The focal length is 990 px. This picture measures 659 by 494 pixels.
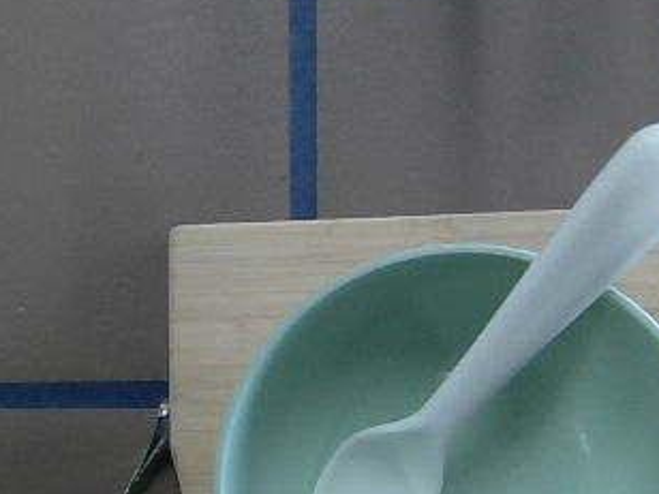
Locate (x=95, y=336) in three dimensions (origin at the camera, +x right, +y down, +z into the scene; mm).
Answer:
(-86, 33, 356)

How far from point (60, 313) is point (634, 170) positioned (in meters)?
0.205

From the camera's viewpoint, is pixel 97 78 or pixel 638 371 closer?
pixel 638 371

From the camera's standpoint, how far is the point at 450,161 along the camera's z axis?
1.217 feet

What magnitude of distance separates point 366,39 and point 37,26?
0.409 feet

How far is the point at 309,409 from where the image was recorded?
30.3cm

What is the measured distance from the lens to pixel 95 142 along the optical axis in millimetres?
369

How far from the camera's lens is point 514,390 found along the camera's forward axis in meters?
0.312

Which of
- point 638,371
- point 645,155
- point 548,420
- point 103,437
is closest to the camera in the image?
point 645,155

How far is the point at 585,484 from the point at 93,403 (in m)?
0.170

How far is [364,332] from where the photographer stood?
0.299 m

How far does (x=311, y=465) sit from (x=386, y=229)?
89 mm

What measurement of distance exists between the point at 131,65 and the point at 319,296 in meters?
0.147

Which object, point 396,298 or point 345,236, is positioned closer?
point 396,298

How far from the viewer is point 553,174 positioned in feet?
1.217

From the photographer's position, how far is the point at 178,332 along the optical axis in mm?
341

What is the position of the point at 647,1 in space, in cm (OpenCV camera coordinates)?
(11.3, -8.7, 38.3)

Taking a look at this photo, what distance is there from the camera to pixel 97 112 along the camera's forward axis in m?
0.371

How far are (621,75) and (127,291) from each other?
19.4cm

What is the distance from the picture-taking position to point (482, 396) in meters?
0.282

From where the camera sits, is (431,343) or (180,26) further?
(180,26)

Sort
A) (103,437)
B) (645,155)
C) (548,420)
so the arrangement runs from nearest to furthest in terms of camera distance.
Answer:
(645,155), (548,420), (103,437)

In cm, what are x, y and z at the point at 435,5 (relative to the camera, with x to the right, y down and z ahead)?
(3.8, -8.8, 38.1)
